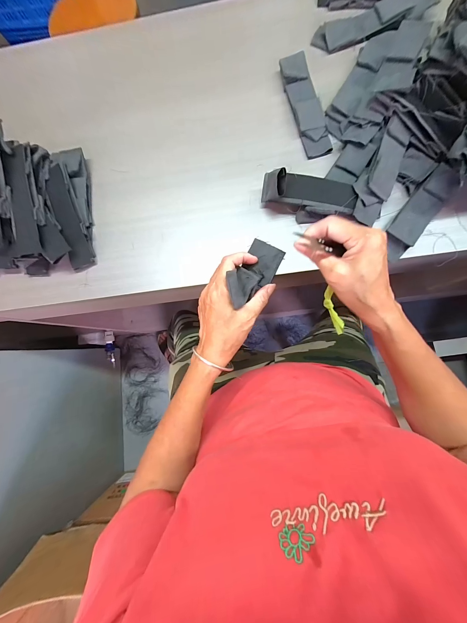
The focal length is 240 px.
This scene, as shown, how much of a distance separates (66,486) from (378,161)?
1248 mm

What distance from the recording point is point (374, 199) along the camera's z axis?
37.6cm

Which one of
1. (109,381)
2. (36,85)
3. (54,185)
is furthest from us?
(109,381)

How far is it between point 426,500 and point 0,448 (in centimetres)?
94.3

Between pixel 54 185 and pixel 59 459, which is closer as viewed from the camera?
pixel 54 185

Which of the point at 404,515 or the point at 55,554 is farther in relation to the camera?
the point at 55,554

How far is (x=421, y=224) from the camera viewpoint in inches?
14.68

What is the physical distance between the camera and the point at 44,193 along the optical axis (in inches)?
16.53

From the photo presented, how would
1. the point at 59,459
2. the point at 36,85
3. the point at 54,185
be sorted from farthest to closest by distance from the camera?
the point at 59,459 > the point at 36,85 > the point at 54,185

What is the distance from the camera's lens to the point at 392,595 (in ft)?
0.449

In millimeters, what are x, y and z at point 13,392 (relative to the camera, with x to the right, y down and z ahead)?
(-655, 240, 700)

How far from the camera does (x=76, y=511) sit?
822mm

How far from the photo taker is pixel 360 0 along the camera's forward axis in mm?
437

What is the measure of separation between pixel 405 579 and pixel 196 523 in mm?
139

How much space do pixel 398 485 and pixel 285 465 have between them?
3.44 inches

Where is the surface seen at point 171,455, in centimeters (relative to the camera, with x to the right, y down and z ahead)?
(-7.4, 17.1, 27.9)

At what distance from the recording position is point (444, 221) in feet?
1.271

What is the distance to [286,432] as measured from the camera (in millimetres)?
251

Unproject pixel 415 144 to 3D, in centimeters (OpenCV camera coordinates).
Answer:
(29.6, -27.0, 38.2)

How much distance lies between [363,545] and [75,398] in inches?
41.48

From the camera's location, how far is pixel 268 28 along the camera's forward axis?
48.6 cm

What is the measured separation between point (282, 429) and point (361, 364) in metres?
0.284

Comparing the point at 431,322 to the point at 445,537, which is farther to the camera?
the point at 431,322
